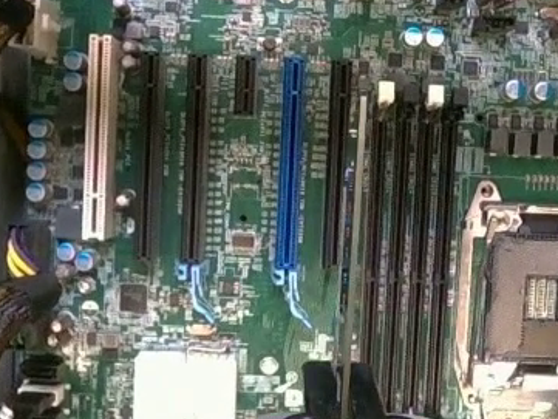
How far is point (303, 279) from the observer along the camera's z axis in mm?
271

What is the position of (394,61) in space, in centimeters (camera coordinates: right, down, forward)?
(5.1, -6.5, 26.5)

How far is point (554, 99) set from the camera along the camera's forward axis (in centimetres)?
26.5

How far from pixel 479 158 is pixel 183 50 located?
0.457ft

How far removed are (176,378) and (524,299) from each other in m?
0.16

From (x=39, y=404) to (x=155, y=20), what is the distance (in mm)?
170

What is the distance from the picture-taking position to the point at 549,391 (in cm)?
26.9

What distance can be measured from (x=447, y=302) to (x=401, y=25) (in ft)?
0.41

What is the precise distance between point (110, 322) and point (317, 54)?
15.0 centimetres

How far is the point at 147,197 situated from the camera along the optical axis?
0.26 meters

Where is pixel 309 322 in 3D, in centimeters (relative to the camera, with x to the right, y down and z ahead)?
(1.4, 5.0, 27.2)

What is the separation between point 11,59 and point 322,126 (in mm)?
135

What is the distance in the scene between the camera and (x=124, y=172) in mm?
269

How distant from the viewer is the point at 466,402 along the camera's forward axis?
272 millimetres

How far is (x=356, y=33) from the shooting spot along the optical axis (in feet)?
0.87

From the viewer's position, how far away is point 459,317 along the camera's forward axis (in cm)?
27.0

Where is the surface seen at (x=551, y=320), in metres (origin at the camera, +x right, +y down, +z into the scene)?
(0.122, 0.050, 0.271)

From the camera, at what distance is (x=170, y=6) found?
263mm
